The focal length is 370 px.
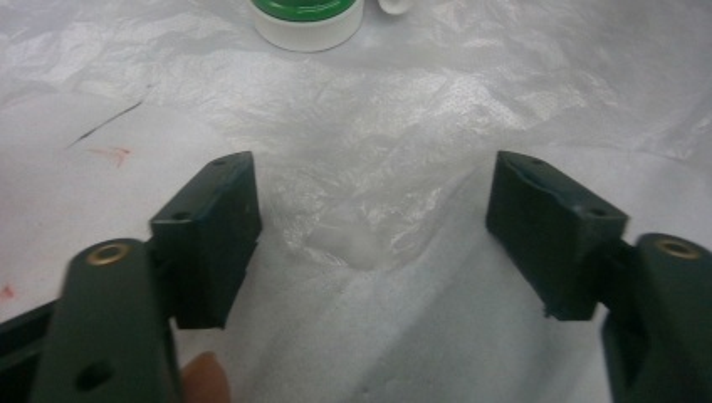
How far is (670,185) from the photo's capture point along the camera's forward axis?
110mm

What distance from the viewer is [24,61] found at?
0.119 m

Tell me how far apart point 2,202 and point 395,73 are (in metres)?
0.122

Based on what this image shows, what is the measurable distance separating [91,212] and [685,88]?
0.194 meters

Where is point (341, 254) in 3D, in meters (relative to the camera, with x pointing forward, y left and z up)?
(0.098, 0.004, -0.014)

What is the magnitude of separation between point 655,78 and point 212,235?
0.500 feet

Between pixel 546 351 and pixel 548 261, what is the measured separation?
31mm

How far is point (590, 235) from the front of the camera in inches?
2.59

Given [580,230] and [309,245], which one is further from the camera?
[309,245]

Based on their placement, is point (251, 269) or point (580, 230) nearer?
point (580, 230)

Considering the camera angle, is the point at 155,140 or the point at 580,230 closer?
the point at 580,230

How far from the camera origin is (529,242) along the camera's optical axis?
7.9 centimetres

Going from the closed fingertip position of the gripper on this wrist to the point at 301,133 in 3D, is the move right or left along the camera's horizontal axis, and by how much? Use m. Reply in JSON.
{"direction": "left", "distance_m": 0.022}

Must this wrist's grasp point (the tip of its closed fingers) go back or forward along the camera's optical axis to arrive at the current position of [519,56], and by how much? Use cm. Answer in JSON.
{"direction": "forward", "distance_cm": 2.0}

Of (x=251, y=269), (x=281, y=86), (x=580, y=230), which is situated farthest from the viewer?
(x=281, y=86)

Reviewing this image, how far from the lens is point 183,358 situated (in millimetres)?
81

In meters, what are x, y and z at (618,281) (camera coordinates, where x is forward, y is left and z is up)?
(0.065, -0.047, -0.014)

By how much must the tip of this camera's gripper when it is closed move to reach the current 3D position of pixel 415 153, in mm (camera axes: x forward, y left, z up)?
(3, -13, 10)

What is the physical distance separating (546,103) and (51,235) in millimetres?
153

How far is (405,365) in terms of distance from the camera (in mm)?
88

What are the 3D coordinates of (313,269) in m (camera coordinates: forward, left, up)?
(0.096, 0.011, -0.018)

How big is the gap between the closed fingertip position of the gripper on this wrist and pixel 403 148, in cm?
1.6

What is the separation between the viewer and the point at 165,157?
0.108 m

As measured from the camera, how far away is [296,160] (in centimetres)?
10.9

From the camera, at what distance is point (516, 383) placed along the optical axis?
8.7 cm

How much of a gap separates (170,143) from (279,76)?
0.040 metres

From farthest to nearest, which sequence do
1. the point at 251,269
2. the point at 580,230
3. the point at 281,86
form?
the point at 281,86 > the point at 251,269 > the point at 580,230
